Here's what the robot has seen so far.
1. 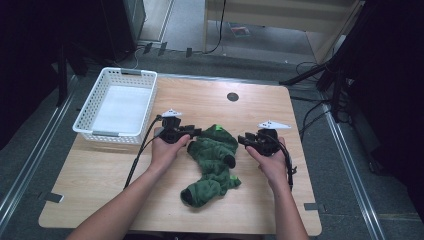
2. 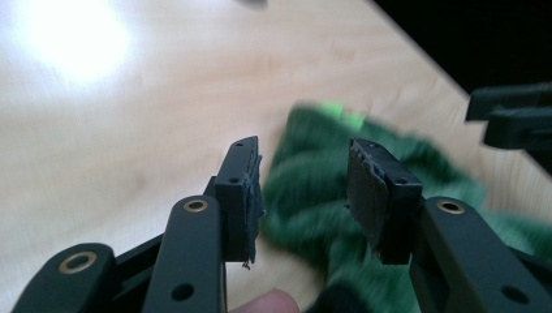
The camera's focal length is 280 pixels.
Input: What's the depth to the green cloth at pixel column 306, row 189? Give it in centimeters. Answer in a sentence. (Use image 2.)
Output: The estimated depth of the green cloth at pixel column 306, row 189 from the camera is 15.3 centimetres.
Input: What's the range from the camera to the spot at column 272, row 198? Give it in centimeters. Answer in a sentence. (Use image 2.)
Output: The spot at column 272, row 198 has a depth from the camera of 14.6 centimetres.
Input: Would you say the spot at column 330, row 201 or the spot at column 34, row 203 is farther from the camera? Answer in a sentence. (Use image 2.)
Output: For the spot at column 330, row 201 versus the spot at column 34, row 203, the deeper object is the spot at column 330, row 201.
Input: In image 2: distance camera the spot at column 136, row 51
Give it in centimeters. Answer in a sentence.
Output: The spot at column 136, row 51 has a depth from the camera of 17.1 centimetres.
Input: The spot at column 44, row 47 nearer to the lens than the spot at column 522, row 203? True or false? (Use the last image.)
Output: true
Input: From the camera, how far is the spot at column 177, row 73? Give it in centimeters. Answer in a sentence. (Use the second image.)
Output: By my estimate, the spot at column 177, row 73 is 17.6 centimetres from the camera.
